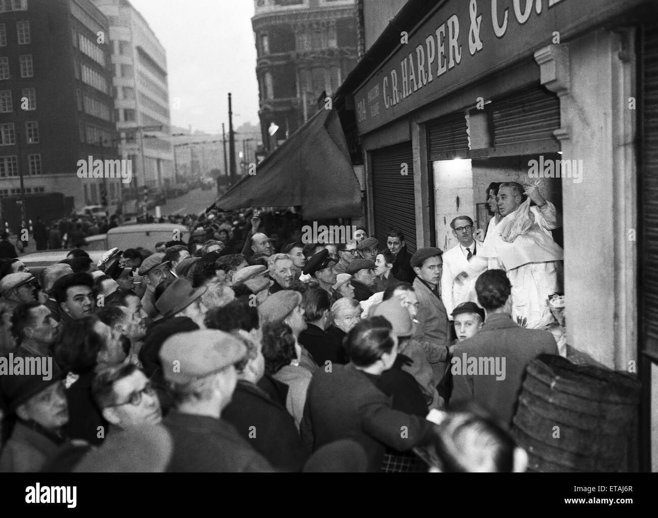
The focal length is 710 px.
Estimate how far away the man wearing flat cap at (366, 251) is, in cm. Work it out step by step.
Edge pixels: (373, 237), (373, 261)
True size ≈ 29.4 cm
Size in pixels = 261 - 237 = 24 px
Depth = focal length * true size / size in pixels = 710 * 29.4 / 24 = 869.8 cm
